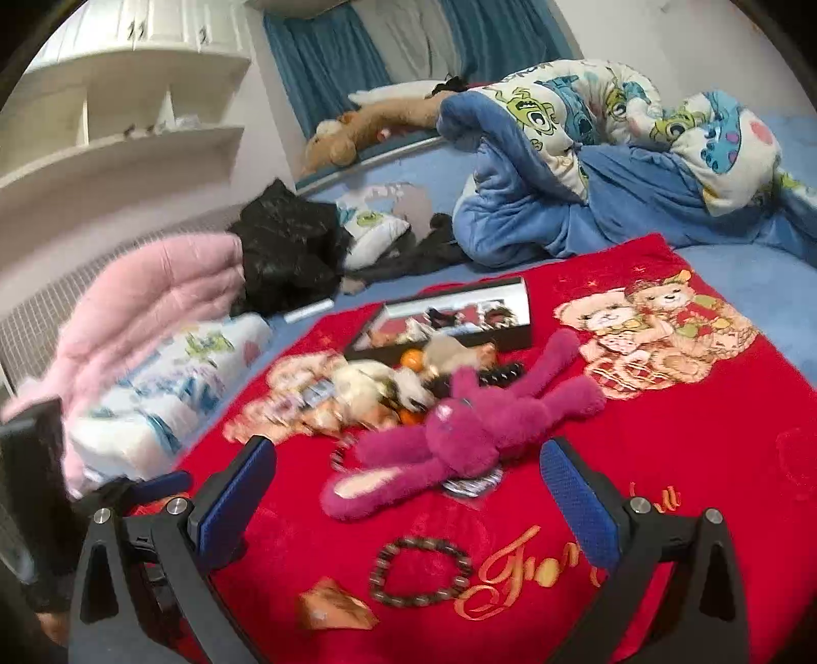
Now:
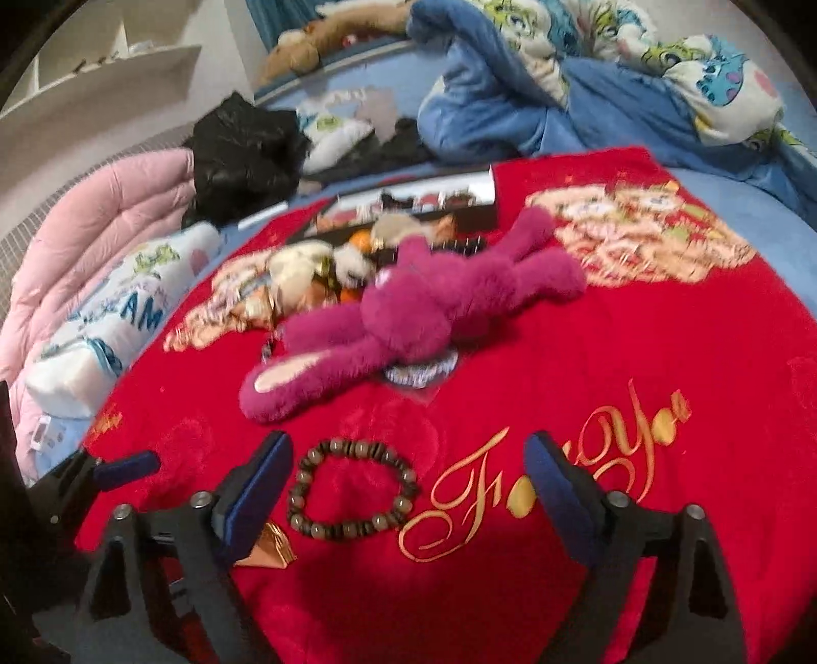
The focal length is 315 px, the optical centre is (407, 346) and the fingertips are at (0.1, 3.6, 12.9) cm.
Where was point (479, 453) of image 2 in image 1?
[518, 544]
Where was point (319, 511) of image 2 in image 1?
[397, 588]
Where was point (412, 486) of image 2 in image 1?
[468, 569]
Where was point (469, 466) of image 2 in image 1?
[511, 553]
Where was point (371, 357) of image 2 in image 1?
[436, 475]
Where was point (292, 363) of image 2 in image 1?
[370, 476]
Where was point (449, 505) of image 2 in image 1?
[495, 581]
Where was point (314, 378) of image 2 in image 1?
[391, 490]
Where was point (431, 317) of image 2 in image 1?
[483, 446]
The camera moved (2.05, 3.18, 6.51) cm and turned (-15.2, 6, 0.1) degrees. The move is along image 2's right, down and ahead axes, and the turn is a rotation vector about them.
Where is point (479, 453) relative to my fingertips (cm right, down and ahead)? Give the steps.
Same point in image 1: (518, 544)
Lens distortion: too large to triangulate
Depth by eye: about 16.1 cm
Right of the camera: about 3.9 cm
Down from the camera: about 5.8 cm
From the fingertips = (right, down, depth) - fingertips = (3.9, 5.8, 16.1) - (0.1, 3.6, 12.9) = (3.8, 2.2, 3.2) cm
Between the fingers? no
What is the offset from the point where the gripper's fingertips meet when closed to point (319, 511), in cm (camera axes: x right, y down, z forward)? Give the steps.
Same point in image 1: (397, 588)
Lens distortion: too large to triangulate
Depth by eye: about 15.5 cm
Right of the camera: about -4.9 cm
Down from the camera: about 9.2 cm
From the fingertips = (right, down, depth) - fingertips = (-4.9, 9.2, 15.5) - (0.1, 3.6, 12.9) = (-5.0, 5.6, 2.6) cm
Between the fingers? no
